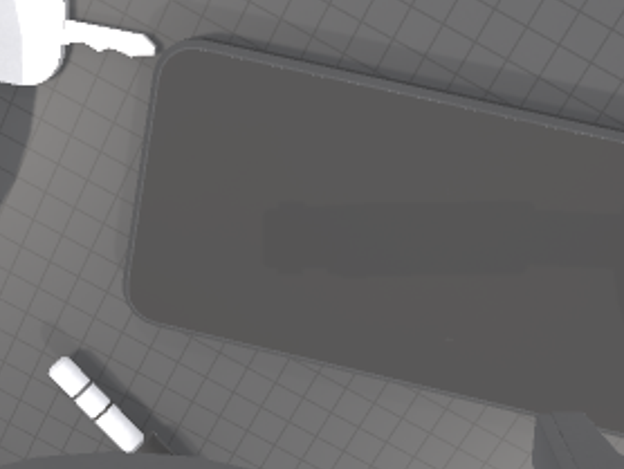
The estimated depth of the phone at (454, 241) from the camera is 209 millimetres.
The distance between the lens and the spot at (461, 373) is 218 millimetres.
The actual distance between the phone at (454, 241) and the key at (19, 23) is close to 111 millimetres.
